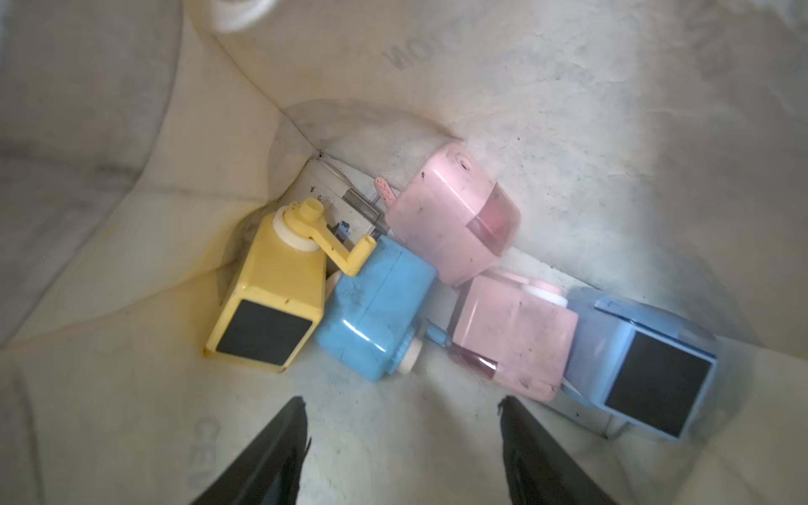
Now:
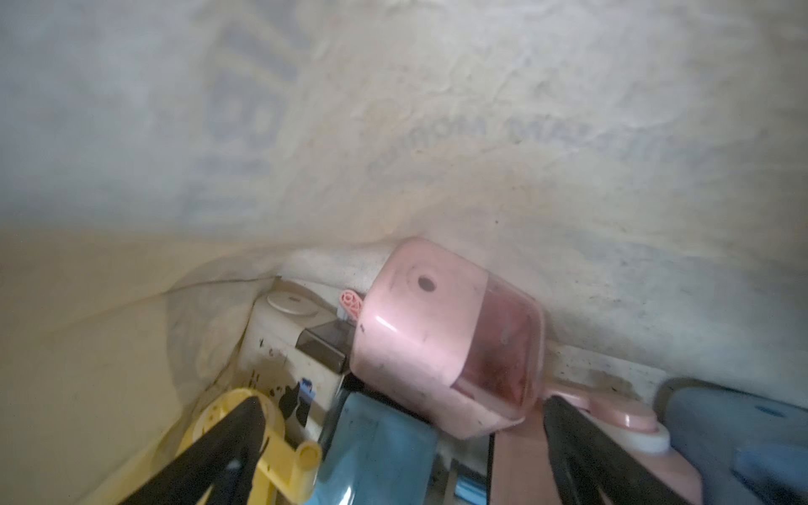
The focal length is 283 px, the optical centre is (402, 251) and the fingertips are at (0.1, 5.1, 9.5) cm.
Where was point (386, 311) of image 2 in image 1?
[441, 168]
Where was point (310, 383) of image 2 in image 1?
[348, 225]
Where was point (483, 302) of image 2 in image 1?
[493, 190]
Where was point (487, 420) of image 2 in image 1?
[479, 256]
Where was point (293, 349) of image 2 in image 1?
[340, 199]
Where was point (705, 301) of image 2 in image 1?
[609, 212]
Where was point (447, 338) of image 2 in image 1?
[474, 194]
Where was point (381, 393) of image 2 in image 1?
[402, 241]
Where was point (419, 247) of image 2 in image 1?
[461, 147]
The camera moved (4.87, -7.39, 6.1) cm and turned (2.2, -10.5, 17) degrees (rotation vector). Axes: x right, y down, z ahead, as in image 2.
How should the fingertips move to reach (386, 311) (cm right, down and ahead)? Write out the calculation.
Match in image 1: (441, 168)
Lens distortion: small
Corrected for the turn = (441, 168) rotated by (-2.2, 10.5, -17) degrees = (469, 161)
Disparity in y = 161 - 311 = -150 px
Pixels from centre = 161 - 251 = -90 px
Depth = (focal length * move down - pixels from centre * move ahead) / disparity = (283 * (-7.39) - (-90) * 6.1) / (-150) = (-2091.37 - (-549)) / (-150) = -1542.37 / (-150) = 10.3 cm
Right of the camera ~ -0.6 cm
Down from the camera ~ 2.0 cm
From the fingertips = (right, down, depth) - fingertips = (-0.6, 2.0, 10.3) - (0.1, 5.1, 9.5) = (-0.7, -3.1, 0.8) cm
Would the fingertips close on that exact spot? no
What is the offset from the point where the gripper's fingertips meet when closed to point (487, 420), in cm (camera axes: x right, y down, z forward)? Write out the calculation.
Match in image 1: (479, 256)
Lens distortion: small
Corrected for the turn = (479, 256) rotated by (-2.2, 10.5, -17) degrees = (537, 235)
Disparity in y = 235 - 420 = -185 px
Pixels from centre = 235 - 251 = -16 px
Depth = (focal length * move down - pixels from centre * move ahead) / disparity = (283 * (-7.39) - (-16) * 6.1) / (-185) = (-2091.37 - (-97.6)) / (-185) = -1993.77 / (-185) = 10.8 cm
Right of the camera ~ 3.3 cm
Down from the camera ~ 6.0 cm
From the fingertips = (right, down, depth) - fingertips = (3.3, 6.0, 10.8) - (0.1, 5.1, 9.5) = (3.2, 0.9, 1.3) cm
Would the fingertips close on that exact spot? maybe
